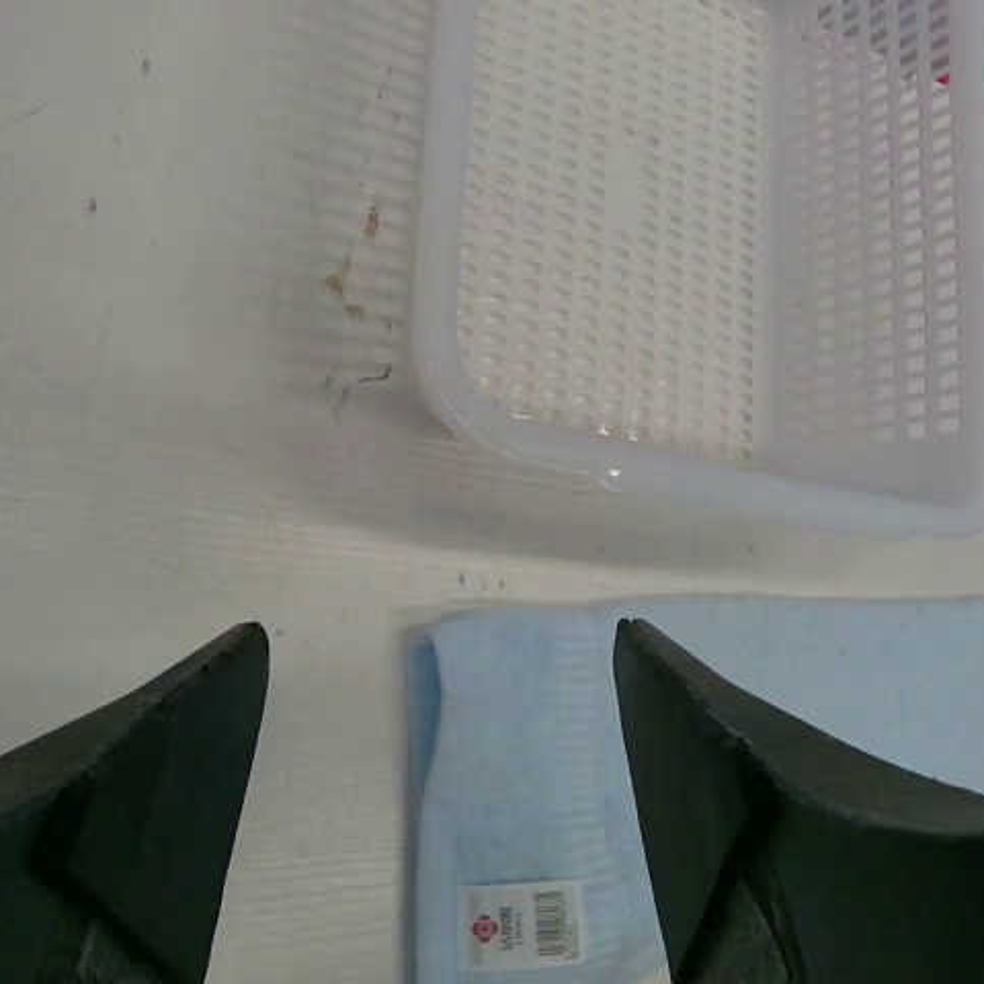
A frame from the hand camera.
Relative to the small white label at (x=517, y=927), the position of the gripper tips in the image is higher.
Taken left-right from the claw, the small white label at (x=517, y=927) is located 21 mm right.
